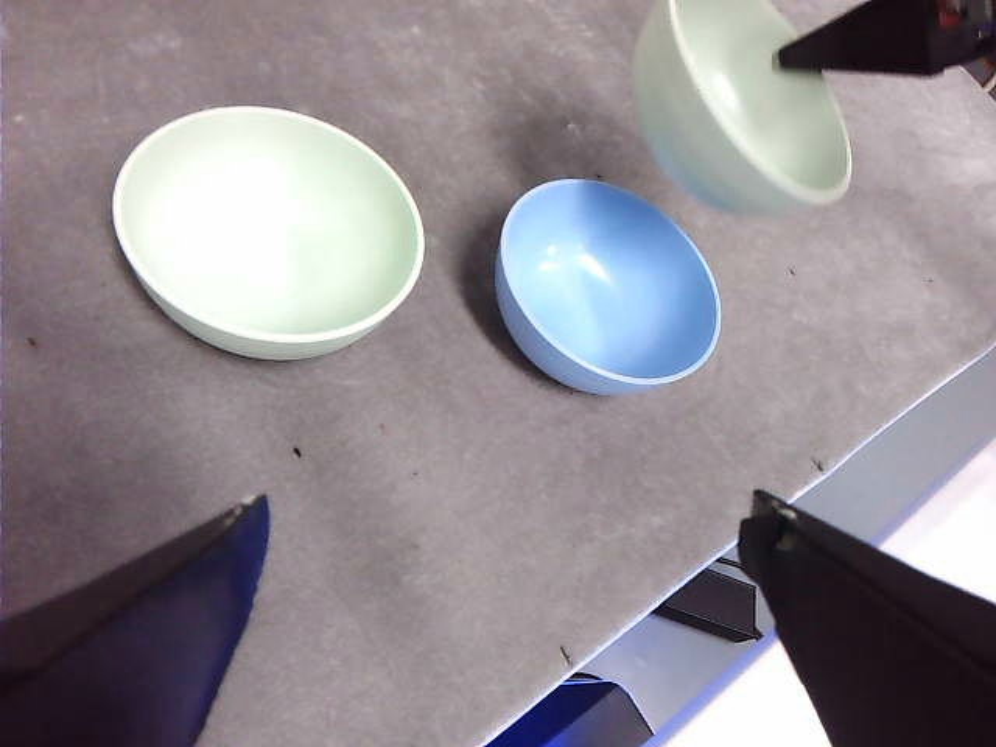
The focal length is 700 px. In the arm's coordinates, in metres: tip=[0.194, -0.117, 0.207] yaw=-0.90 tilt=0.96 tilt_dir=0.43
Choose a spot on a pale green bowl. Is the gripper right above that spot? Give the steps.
Pale green bowl: pixel (741, 105)
Where the gripper would land: (350, 685)
Gap right in the picture ≈ 0.180 m
Gap up in the picture ≈ 0.314 m
Picture right, in the arm's axes = (cos(yaw), sin(yaw)) = (cos(-0.90), sin(-0.90)) = (0.622, -0.783)
Picture up, in the arm's axes = (-sin(yaw), cos(yaw)) = (0.783, 0.622)
Move = gap right · picture right + gap up · picture up = 0.180 · (0.622, -0.783) + 0.314 · (0.783, 0.622) = (0.358, 0.054) m
Target = tip + move = (0.194, -0.117) + (0.358, 0.054) = (0.552, -0.063) m
Distance to move = √(0.358² + 0.054²) = 0.362 m
Lined up (within 0.02 m)? 0.362 ≥ 0.02, so no
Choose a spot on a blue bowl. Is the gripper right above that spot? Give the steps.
Blue bowl: pixel (609, 285)
Where the gripper would land: (350, 685)
Gap right in the picture ≈ 0.134 m
Gap up in the picture ≈ 0.240 m
Picture right, in the arm's axes = (cos(yaw), sin(yaw)) = (cos(-0.90), sin(-0.90)) = (0.622, -0.783)
Picture up, in the arm's axes = (-sin(yaw), cos(yaw)) = (0.783, 0.622)
Move = gap right · picture right + gap up · picture up = 0.134 · (0.622, -0.783) + 0.240 · (0.783, 0.622) = (0.271, 0.044) m
Target = tip + move = (0.194, -0.117) + (0.271, 0.044) = (0.465, -0.073) m
Distance to move = √(0.271² + 0.044²) = 0.275 m
Lined up (within 0.02 m)? 0.275 ≥ 0.02, so no
